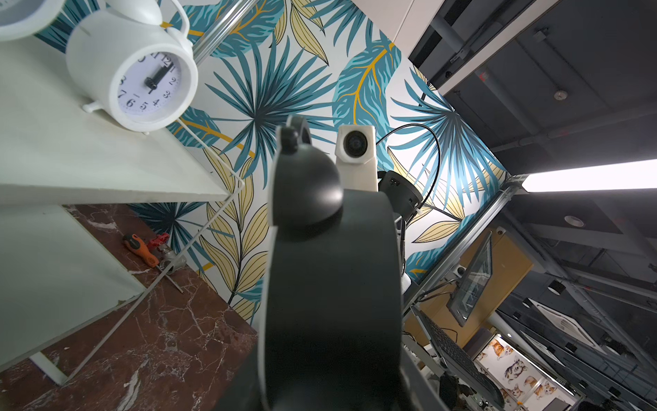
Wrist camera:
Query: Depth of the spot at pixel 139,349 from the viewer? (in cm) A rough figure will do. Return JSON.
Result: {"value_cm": 43}
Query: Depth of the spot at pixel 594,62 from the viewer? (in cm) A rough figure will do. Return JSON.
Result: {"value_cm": 219}
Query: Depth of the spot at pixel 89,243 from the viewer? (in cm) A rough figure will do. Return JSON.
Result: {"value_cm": 31}
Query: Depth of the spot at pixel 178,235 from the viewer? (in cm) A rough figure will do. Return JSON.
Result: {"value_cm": 76}
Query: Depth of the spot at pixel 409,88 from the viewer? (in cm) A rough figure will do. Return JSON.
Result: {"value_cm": 77}
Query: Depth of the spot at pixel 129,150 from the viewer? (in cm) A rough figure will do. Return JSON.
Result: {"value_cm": 19}
